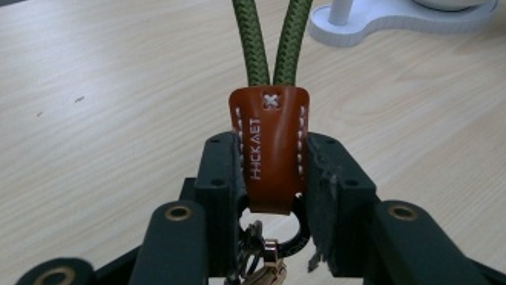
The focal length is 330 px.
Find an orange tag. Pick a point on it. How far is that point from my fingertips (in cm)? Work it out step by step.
Where the fingertips would meet: at (272, 158), depth ≈ 11.4 cm
Orange tag: at (269, 108), depth ≈ 9.5 cm
Forward = object depth - fingertip depth = 9.5 - 11.4 = -1.9 cm
Right of the fingertips ≈ -0.2 cm
Down from the fingertips ≈ -1.6 cm
Straight-line distance = √(forward² + right² + down²) = √((-1.9)² + (-0.2)² + (-1.6)²) = 2.5 cm
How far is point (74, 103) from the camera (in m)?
0.281
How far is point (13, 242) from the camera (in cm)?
20.3
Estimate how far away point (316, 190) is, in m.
0.087
